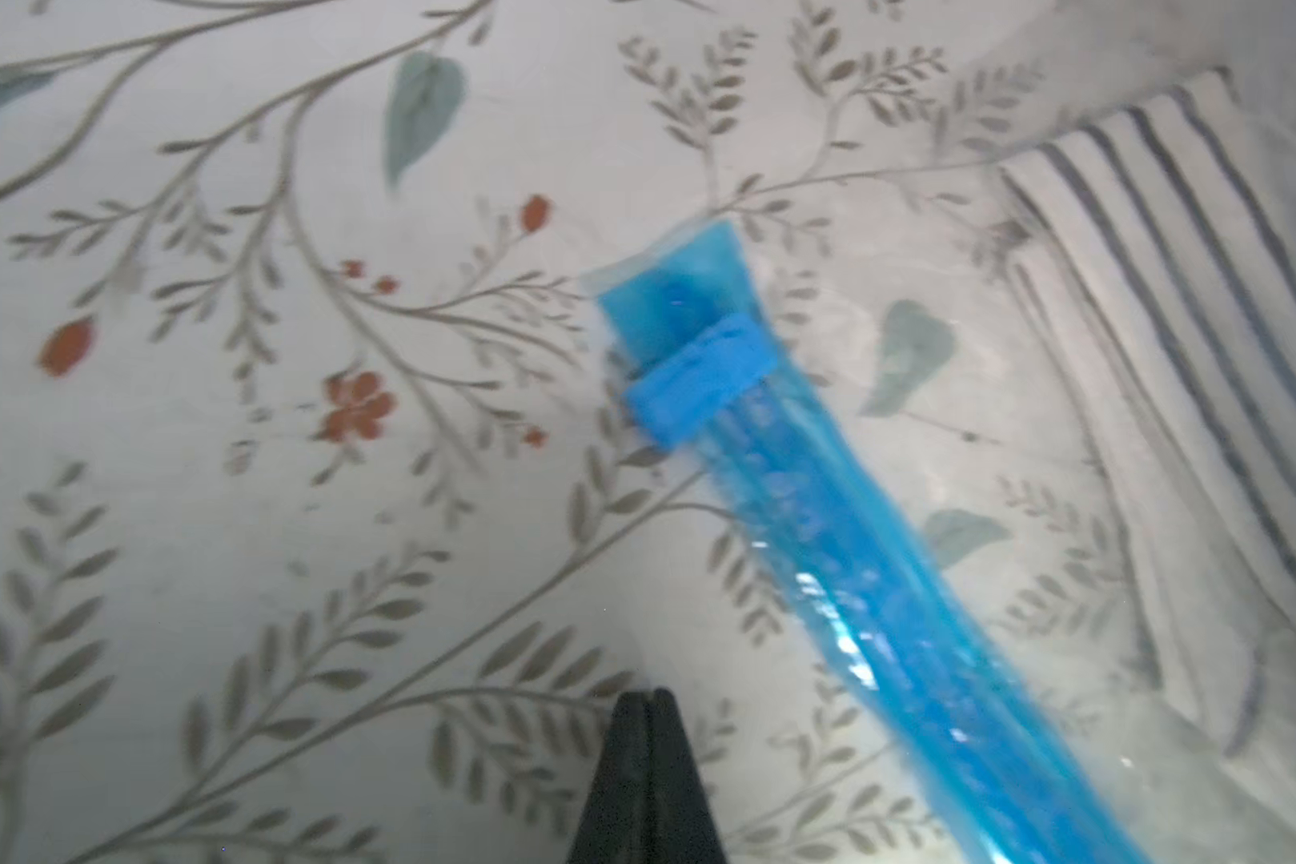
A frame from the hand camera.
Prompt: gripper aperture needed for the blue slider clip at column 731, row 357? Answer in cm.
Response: 1.3 cm

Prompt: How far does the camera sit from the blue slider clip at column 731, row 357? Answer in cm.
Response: 10.5 cm

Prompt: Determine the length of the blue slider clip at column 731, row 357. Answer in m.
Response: 0.031 m

